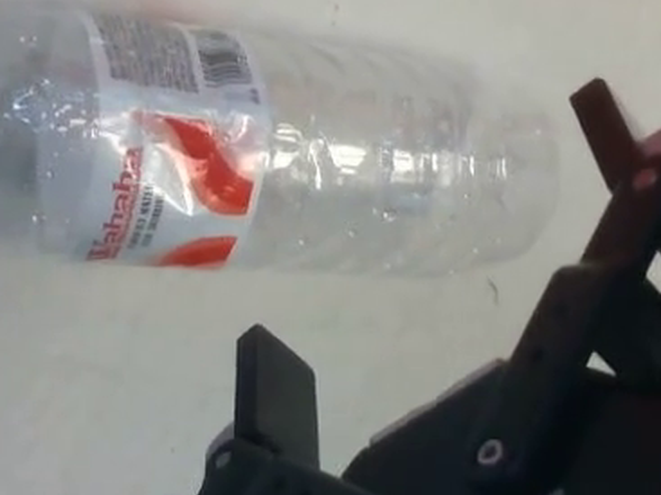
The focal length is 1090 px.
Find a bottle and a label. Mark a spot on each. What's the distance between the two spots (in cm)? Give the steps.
Bottle: at (125, 137), depth ≈ 28.2 cm
Label: at (186, 119), depth ≈ 28.8 cm
Difference in the image plane ≈ 1.6 cm
Depth difference = 28.8 - 28.2 = 0.6 cm
Distance = sqrt(difference in the image plane^2 + depth difference^2) = sqrt(1.6^2 + 0.6^2) = 1.7 cm
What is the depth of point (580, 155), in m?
0.42
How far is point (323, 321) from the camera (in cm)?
43.1
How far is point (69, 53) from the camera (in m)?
0.28
